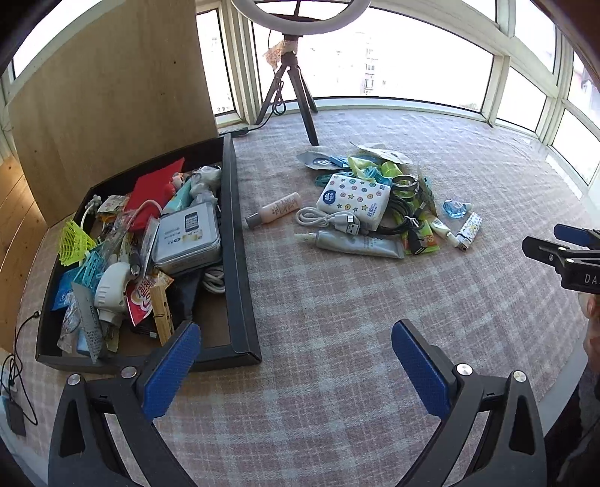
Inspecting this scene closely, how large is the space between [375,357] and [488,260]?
207mm

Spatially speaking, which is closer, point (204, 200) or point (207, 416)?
point (207, 416)

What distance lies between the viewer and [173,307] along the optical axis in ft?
0.59

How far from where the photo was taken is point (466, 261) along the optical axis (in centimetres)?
22.9

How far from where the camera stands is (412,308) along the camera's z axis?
0.668 ft

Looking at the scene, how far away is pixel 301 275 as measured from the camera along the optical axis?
0.768 feet

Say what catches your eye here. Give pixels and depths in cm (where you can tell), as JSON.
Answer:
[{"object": "white cable", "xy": [330, 221]}, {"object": "tissue pack", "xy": [354, 199], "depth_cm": 24.5}, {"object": "small pink bottle", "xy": [276, 210], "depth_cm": 26.8}, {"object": "wooden board", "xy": [113, 94]}, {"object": "metal tin", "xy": [188, 236], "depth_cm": 20.0}, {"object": "wooden peg", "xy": [163, 311], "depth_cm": 16.2}]

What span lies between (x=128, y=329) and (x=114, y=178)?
11.96 inches

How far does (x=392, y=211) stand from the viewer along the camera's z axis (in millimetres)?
275

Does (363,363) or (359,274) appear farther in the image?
(359,274)

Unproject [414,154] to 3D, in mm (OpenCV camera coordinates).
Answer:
(224, -190, 368)

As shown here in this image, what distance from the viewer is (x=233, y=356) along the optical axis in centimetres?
14.7

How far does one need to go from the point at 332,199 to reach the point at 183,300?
0.623 feet

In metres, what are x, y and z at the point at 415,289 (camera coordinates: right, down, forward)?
(0.124, 0.036, 0.216)

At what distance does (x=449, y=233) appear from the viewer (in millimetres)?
240

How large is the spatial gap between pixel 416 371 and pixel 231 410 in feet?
0.52

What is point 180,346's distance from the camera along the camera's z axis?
0.282 feet
